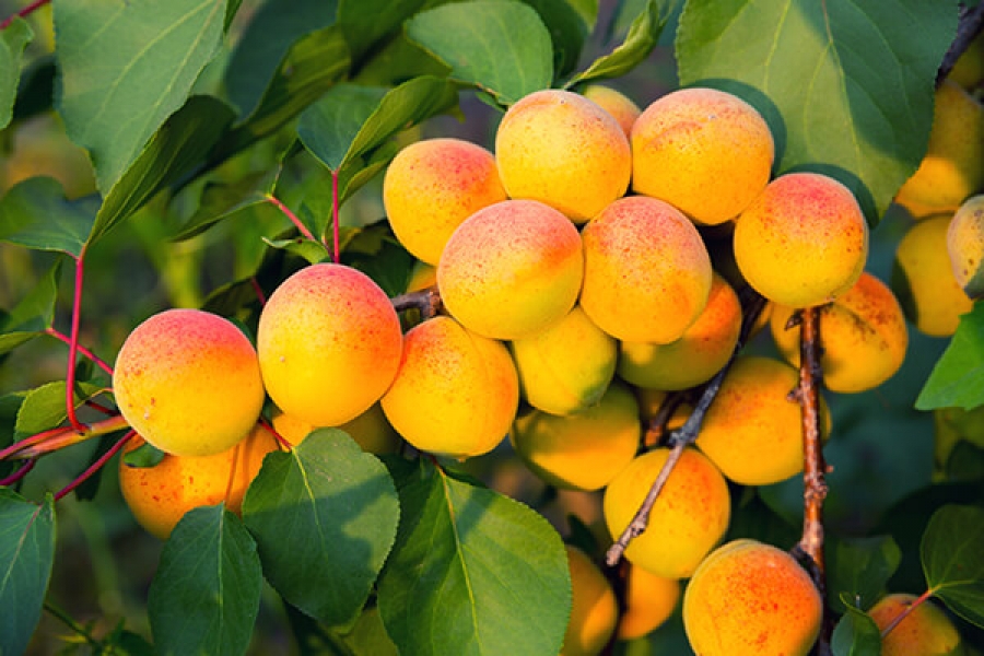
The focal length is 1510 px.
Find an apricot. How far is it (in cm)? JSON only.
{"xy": [327, 343], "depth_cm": 40.4}
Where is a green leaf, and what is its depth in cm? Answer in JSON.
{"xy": [324, 523], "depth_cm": 41.9}
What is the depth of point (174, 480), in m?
0.445
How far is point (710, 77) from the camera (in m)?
0.482
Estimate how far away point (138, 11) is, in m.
0.490
